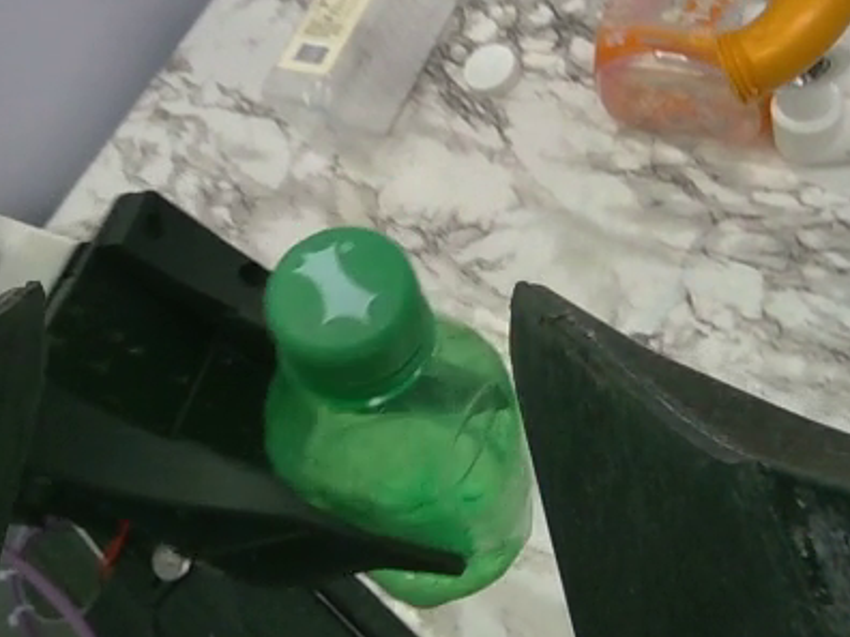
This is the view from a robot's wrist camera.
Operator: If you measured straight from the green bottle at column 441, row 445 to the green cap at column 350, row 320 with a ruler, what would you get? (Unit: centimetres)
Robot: I get 5.5 cm.
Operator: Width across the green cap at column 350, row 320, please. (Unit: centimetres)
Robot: Maybe 2.7 cm.
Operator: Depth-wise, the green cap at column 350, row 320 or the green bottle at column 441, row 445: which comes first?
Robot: It looks like the green cap is nearer.
